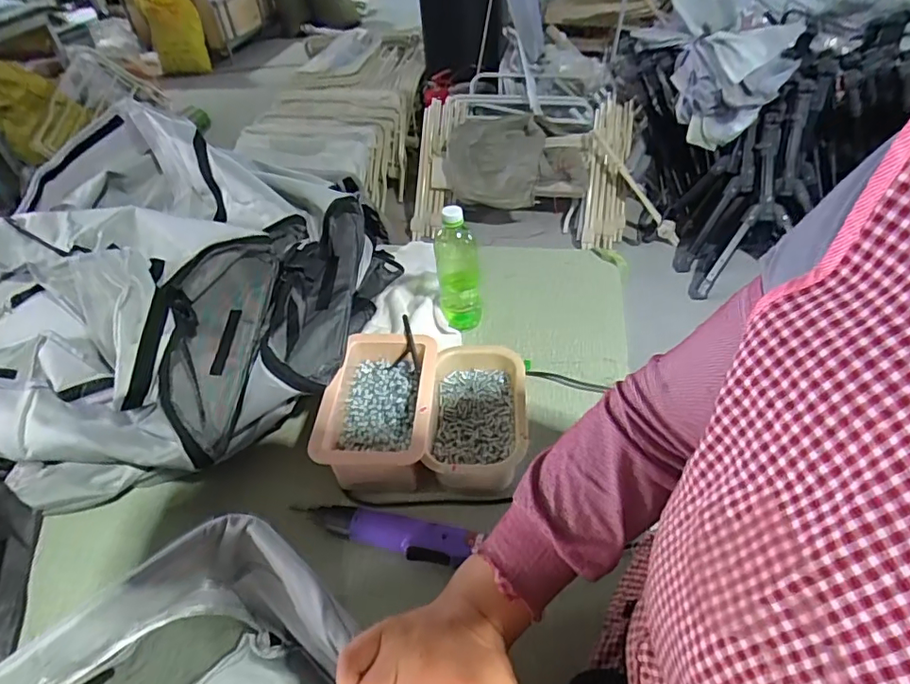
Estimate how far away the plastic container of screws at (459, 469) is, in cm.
70.3
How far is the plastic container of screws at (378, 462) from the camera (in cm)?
70.4
